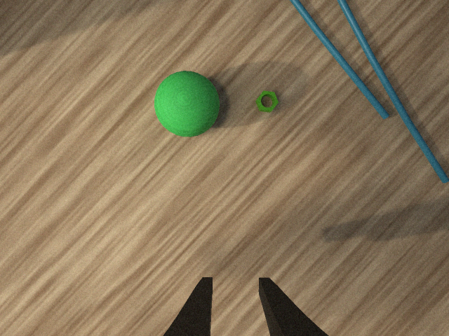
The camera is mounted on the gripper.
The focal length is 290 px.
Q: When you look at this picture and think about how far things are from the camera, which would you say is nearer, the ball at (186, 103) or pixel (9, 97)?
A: the ball at (186, 103)
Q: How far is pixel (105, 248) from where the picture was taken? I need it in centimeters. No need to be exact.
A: 20 cm
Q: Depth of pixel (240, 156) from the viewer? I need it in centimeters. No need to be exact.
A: 20 cm
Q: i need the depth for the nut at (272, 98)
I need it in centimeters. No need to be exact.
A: 20 cm
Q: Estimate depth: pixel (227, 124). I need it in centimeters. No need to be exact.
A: 20 cm
